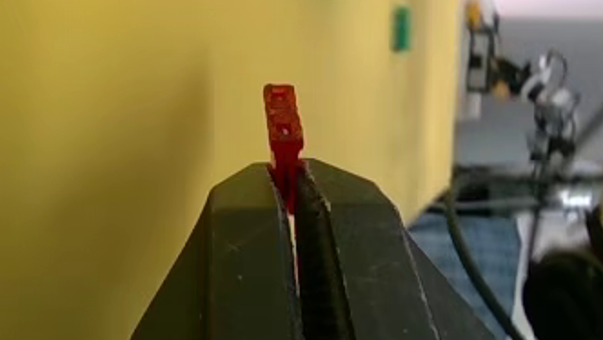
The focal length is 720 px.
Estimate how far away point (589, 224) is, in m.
0.40
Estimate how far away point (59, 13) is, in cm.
8.8
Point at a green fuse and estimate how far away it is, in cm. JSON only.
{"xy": [402, 17], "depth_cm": 30.2}
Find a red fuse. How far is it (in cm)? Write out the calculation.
Position in the image: (284, 131)
Edges: (280, 87), (292, 208)
Apparent size = sqrt((292 - 280)^2 + (208 - 87)^2) = 122 px
Real size ≈ 1.7 cm
Depth = focal length * real size / apparent size = 720 * 1.7 / 122 = 10.0 cm
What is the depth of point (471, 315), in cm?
6.8
